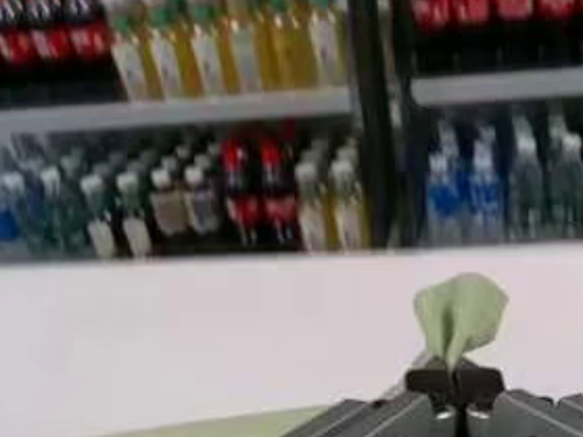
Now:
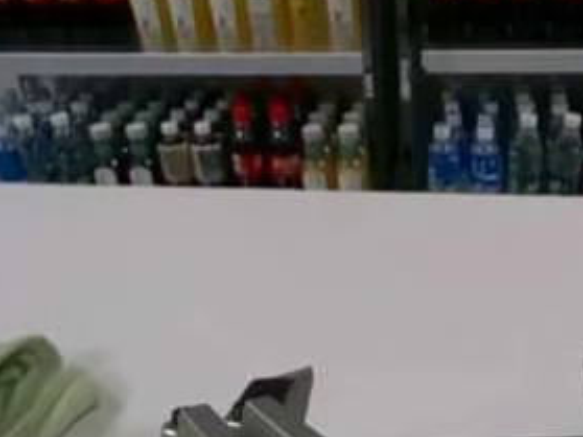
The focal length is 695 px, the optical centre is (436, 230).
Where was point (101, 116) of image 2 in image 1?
[92, 168]
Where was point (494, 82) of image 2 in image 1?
[488, 107]
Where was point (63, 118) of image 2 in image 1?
[54, 174]
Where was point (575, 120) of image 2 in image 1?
[575, 142]
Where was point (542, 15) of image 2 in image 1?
[532, 37]
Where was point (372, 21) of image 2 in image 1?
[359, 56]
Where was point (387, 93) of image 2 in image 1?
[379, 125]
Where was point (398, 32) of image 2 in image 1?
[385, 64]
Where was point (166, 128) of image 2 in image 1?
[157, 178]
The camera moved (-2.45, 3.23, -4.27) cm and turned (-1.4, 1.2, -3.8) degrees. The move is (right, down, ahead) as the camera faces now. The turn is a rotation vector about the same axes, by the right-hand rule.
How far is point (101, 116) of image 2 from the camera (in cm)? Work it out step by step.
In image 1: (92, 168)
Lens distortion: small
Corrected for the turn = (92, 168) rotated by (1.4, -1.2, 3.8) degrees = (78, 127)
Disparity in x = 78 - 101 = -23 px
Pixels from centre = 78 - 436 = -358 px
Depth = (focal length * move right - pixels from centre * move ahead) / disparity = (695 * (-2.45) - (-358) * (-4.27)) / (-23) = (-1702.75 - 1528.66) / (-23) = -3231.41 / (-23) = 140.5 cm
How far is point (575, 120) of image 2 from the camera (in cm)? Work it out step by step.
In image 1: (575, 142)
Lens distortion: small
Corrected for the turn = (575, 142) rotated by (1.4, -1.2, 3.8) degrees = (566, 134)
Disparity in y = 134 - 120 = 14 px
Pixels from centre = 134 - 230 = -96 px
Depth = (focal length * move down - pixels from centre * move ahead) / disparity = (695 * 3.23 - (-96) * (-4.27)) / 14 = (2244.85 - 409.92) / 14 = 1834.93 / 14 = 131.1 cm
